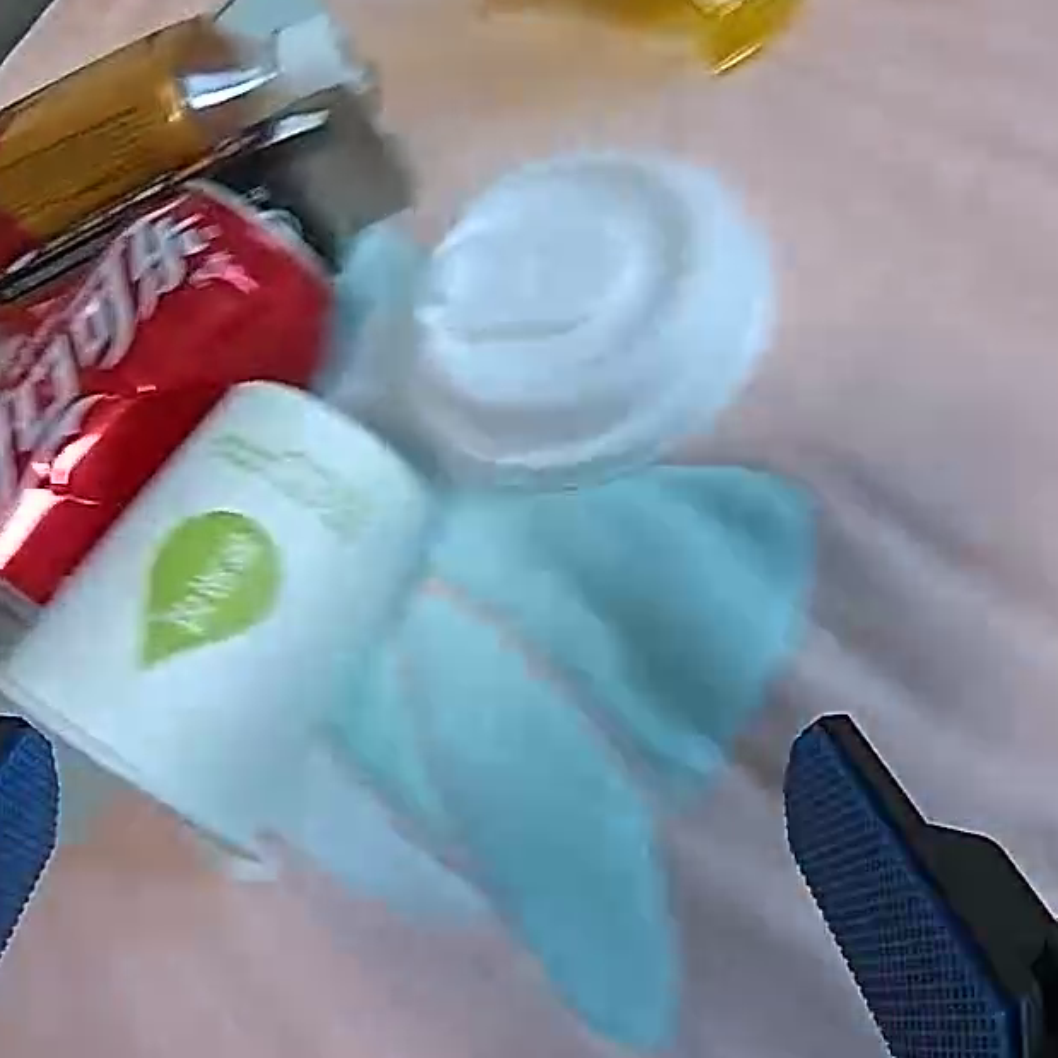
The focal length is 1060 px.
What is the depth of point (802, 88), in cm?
24.9
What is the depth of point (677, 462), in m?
0.219
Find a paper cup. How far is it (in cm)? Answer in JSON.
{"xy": [209, 631], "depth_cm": 18.7}
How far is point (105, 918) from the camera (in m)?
0.232
